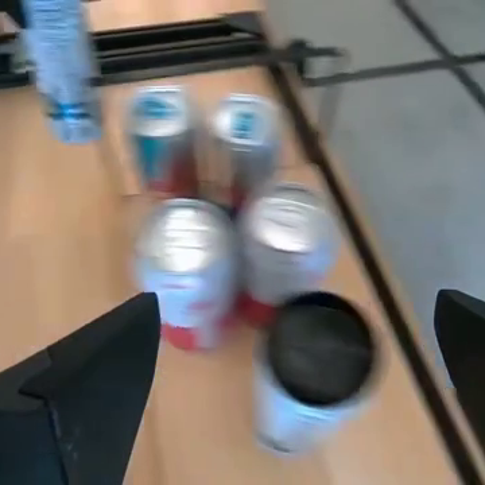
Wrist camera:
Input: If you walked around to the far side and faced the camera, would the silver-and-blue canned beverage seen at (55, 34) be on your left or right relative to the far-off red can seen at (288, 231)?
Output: right
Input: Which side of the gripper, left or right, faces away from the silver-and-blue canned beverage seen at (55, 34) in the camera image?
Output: right
